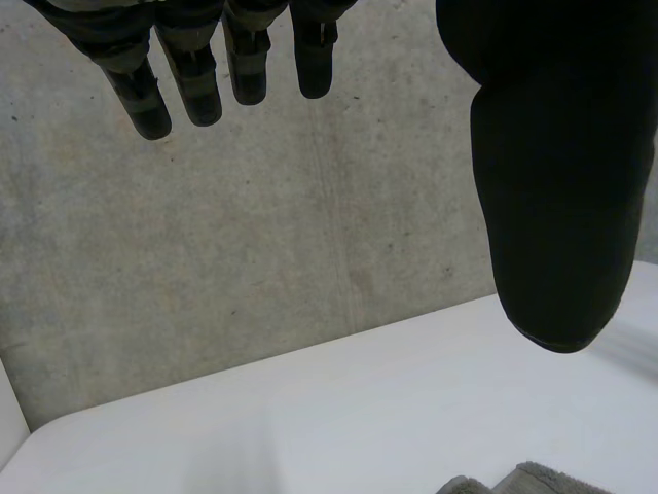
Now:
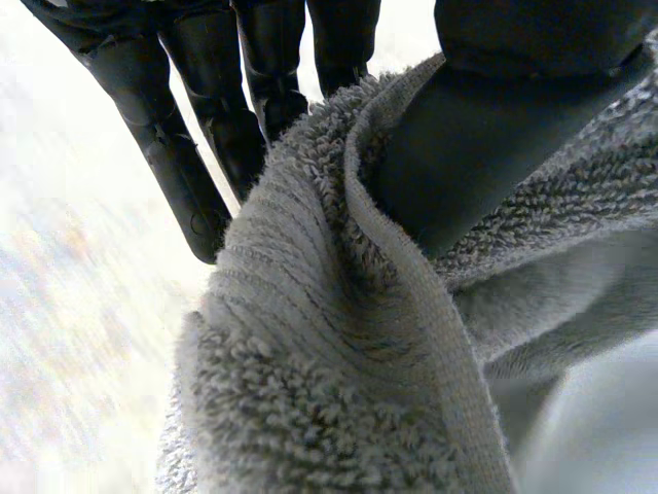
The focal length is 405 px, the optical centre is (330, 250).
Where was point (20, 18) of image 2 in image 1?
out of view
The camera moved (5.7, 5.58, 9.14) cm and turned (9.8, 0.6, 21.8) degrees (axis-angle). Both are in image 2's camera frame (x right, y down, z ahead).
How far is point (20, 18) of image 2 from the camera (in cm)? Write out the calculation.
Match in image 1: out of view, so can't triangulate
Depth ≈ 55.5 cm
